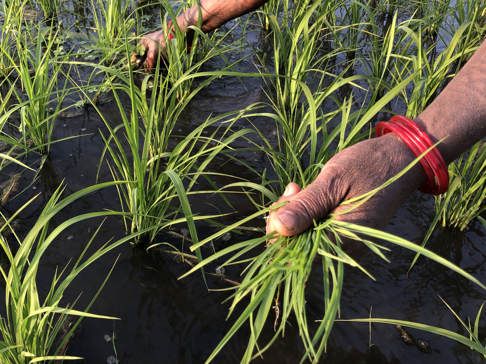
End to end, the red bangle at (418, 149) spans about 73 millimetres.
